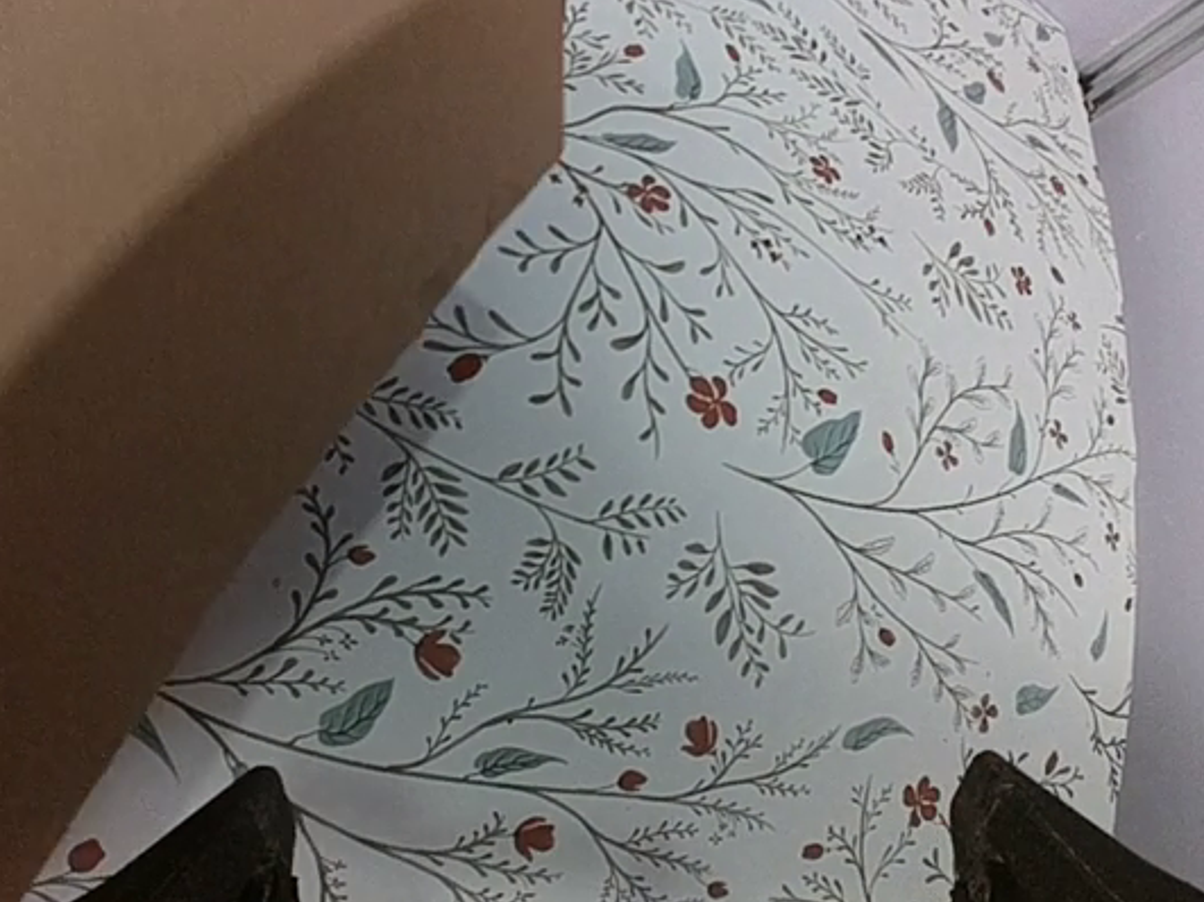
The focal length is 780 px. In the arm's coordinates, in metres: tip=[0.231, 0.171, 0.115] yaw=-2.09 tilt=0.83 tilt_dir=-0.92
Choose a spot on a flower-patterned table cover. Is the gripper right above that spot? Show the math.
Flower-patterned table cover: pixel (724, 524)
Going straight down, the gripper lands at: (458, 741)
Offset right in the picture ≈ 0.082 m
Offset up in the picture ≈ 0.062 m
Picture right, in the arm's axes = (cos(yaw), sin(yaw)) = (cos(-2.09), sin(-2.09)) = (-0.496, -0.868)
Picture up, in the arm's axes = (-sin(yaw), cos(yaw)) = (0.868, -0.496)
Move = offset right · picture right + offset up · picture up = 0.082 · (-0.496, -0.868) + 0.062 · (0.868, -0.496) = (0.013, -0.102) m
Goal = tip + move = (0.231, 0.171) + (0.013, -0.102) = (0.244, 0.069) m
Distance to move = √(0.013² + (-0.102)²) = 0.103 m
Lined up (within 0.02 m)? 0.103 ≥ 0.02, so no
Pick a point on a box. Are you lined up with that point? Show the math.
Box: pixel (214, 121)
Going straight down, the gripper lands at: (458, 741)
Offset right in the picture ≈ -0.060 m
Offset up in the picture ≈ 0.079 m
Picture right, in the arm's axes = (cos(yaw), sin(yaw)) = (cos(-2.09), sin(-2.09)) = (-0.496, -0.868)
Picture up, in the arm's axes = (-sin(yaw), cos(yaw)) = (0.868, -0.496)
Move = offset right · picture right + offset up · picture up = -0.060 · (-0.496, -0.868) + 0.079 · (0.868, -0.496) = (0.098, 0.013) m
Goal = tip + move = (0.231, 0.171) + (0.098, 0.013) = (0.329, 0.184) m
Distance to move = √(0.098² + 0.013²) = 0.099 m
Lined up (within 0.02 m)? 0.099 ≥ 0.02, so no
